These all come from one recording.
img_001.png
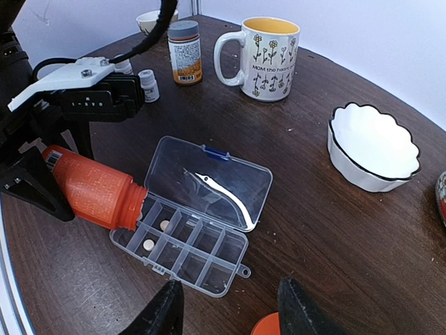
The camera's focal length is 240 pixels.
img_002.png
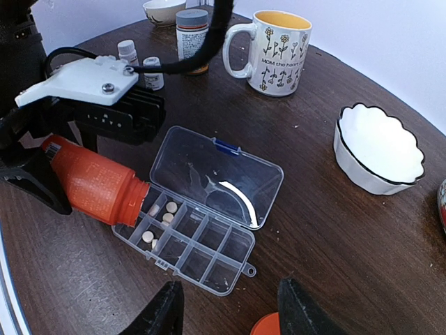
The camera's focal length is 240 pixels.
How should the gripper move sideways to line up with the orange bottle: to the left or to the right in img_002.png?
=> left
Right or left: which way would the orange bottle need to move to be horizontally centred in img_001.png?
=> right
